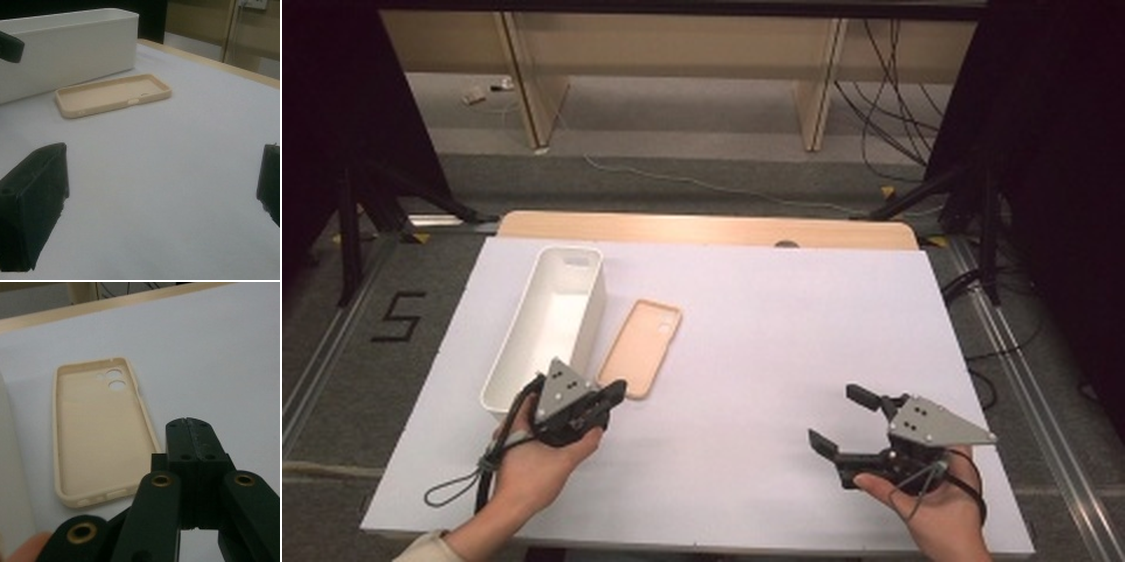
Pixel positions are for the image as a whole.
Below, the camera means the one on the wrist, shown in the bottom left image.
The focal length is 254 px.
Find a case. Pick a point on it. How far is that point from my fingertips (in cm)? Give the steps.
Where the fingertips would meet: at (186, 439), depth ≈ 11.4 cm
Case: at (93, 434), depth ≈ 24.7 cm
Forward = object depth - fingertip depth = 24.7 - 11.4 = 13.3 cm
Right of the fingertips ≈ -7.9 cm
Down from the fingertips ≈ 0.4 cm
Distance = √(forward² + right² + down²) = √(13.3² + (-7.9)² + 0.4²) = 15.5 cm
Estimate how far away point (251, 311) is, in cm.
49.2
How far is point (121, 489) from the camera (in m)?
0.20
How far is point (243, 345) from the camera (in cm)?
38.9
